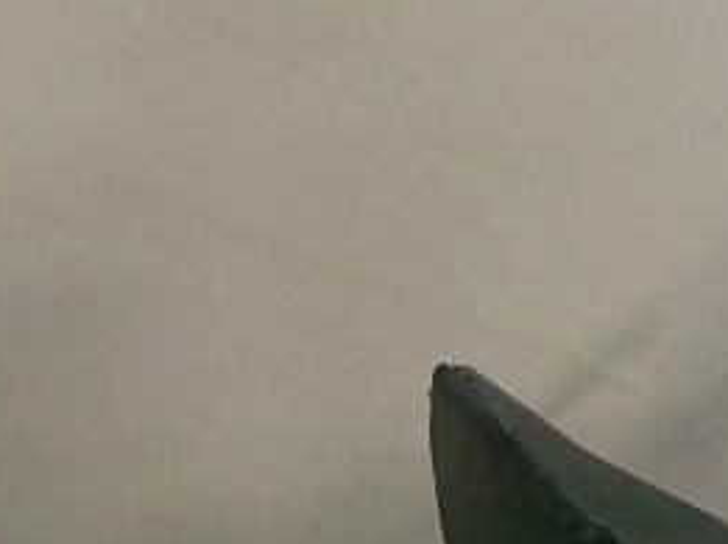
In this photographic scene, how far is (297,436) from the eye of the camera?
0.255m

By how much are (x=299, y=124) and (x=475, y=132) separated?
47mm

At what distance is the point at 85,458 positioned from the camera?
0.238 meters

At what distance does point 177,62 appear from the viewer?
262 millimetres

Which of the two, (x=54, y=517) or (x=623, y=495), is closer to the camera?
(x=623, y=495)

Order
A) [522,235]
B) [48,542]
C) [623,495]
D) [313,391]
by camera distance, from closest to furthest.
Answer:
[623,495], [48,542], [313,391], [522,235]

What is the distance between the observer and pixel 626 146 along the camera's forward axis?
0.982 ft

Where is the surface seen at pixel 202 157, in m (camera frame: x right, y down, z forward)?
(-0.039, -0.028, 0.260)

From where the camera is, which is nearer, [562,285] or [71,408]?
[71,408]

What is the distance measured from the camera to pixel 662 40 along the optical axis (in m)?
0.315

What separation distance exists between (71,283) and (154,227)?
0.024 meters

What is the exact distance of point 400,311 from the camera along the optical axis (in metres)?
0.269

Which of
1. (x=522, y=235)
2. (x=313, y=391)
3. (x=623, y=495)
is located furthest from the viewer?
(x=522, y=235)

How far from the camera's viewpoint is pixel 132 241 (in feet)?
0.819

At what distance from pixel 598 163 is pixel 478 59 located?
0.138 feet

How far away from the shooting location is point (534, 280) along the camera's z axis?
0.932ft

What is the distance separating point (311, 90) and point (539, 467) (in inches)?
7.12

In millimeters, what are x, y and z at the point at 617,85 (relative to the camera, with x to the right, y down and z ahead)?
(69, -52, 304)

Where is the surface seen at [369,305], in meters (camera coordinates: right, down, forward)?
(0.001, 0.008, 0.266)

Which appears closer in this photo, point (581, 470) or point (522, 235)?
point (581, 470)

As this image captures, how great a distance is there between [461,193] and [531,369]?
0.047m

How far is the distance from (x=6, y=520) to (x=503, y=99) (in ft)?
0.530

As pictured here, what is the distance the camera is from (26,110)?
24.5 centimetres
